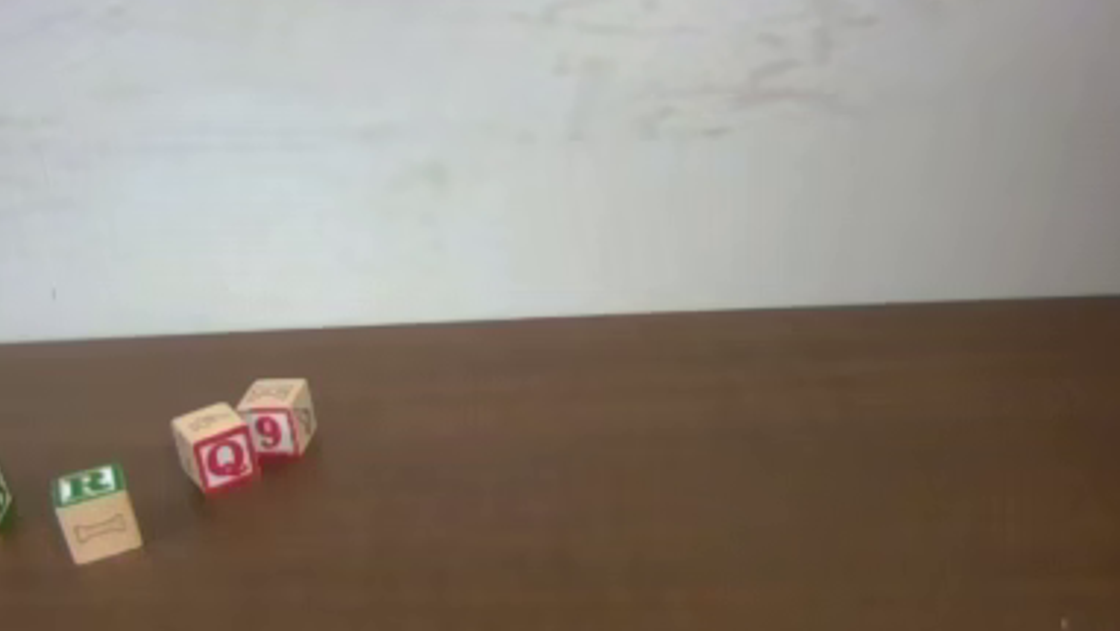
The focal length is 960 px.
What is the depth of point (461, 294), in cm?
62.7
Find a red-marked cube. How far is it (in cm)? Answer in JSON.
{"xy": [206, 432], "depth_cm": 45.8}
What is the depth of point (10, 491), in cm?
48.3
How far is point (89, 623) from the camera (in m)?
0.39
